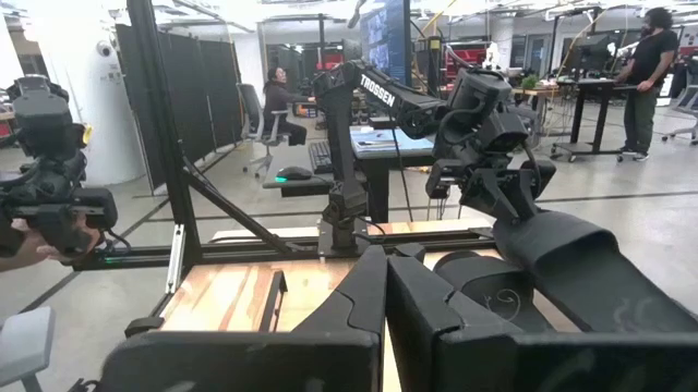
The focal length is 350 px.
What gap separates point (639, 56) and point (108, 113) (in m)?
5.61

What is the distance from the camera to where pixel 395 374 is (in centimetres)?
52.7

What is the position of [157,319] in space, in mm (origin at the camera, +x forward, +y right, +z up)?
(650, -355, -225)

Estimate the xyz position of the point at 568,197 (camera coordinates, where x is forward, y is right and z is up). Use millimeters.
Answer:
(3347, 2091, 7)

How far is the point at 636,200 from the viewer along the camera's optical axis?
3.23 m

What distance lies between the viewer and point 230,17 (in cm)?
432.0

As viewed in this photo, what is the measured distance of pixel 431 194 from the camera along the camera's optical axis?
1.525ft

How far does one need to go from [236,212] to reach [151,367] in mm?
805

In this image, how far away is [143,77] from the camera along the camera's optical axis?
682 millimetres

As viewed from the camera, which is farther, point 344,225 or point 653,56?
point 653,56

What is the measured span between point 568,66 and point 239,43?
13.482ft

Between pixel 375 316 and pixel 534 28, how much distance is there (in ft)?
18.50

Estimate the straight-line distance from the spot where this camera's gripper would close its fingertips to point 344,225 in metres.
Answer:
0.72

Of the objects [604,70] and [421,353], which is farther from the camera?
[604,70]

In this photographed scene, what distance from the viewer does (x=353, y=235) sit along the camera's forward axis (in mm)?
846

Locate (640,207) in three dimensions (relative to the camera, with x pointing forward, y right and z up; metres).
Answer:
(3.094, 2.577, -0.080)

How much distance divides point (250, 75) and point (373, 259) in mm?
5002

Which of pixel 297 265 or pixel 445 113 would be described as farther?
pixel 297 265

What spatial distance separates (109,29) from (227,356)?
15.785 feet

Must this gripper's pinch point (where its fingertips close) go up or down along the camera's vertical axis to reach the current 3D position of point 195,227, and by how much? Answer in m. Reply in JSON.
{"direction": "down", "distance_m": 0.049}

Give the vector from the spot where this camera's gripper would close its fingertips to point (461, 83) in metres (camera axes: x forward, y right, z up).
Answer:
(0.410, 0.155, 0.188)

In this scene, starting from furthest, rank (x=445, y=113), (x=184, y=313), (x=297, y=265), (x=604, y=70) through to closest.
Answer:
(x=604, y=70) > (x=297, y=265) > (x=184, y=313) > (x=445, y=113)

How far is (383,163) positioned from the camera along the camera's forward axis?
4.099 ft

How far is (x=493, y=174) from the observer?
0.45 meters

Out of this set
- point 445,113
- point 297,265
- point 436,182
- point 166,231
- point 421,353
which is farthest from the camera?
point 166,231

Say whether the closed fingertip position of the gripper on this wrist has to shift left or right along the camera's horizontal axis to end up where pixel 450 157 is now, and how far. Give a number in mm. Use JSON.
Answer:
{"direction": "right", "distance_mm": 142}

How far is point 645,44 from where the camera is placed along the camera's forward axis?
353.5cm
